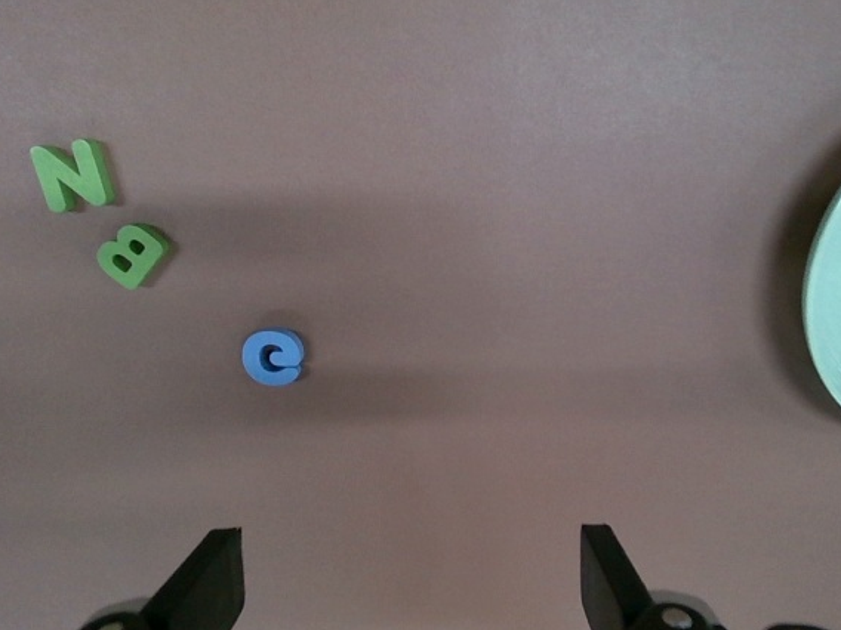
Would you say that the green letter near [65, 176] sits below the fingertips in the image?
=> No
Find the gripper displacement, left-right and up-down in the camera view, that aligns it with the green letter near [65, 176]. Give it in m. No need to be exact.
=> Left: 0.17 m; up: 0.12 m
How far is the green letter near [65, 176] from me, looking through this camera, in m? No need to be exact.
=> 0.27 m
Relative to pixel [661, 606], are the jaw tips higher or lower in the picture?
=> Higher
